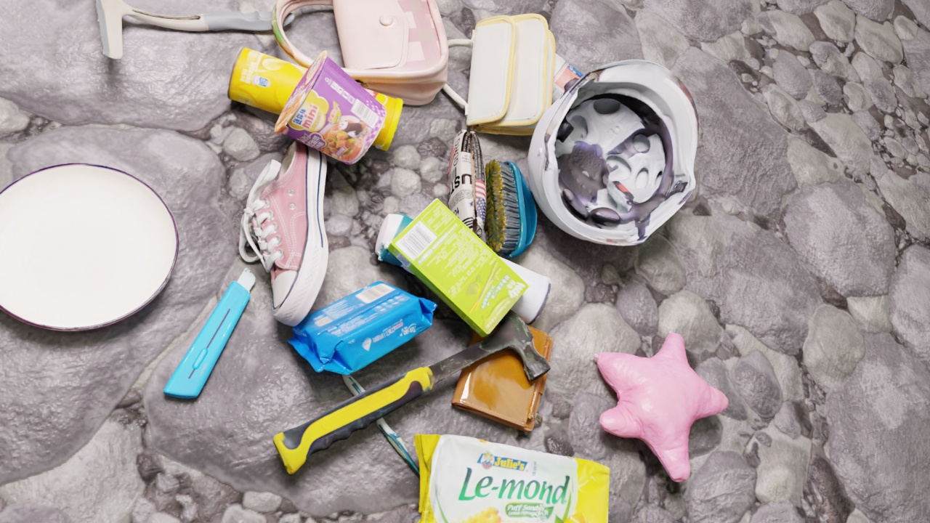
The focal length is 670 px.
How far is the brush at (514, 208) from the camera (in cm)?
91.4
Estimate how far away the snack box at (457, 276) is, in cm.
79.2
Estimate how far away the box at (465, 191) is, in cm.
89.8
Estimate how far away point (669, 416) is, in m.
0.831
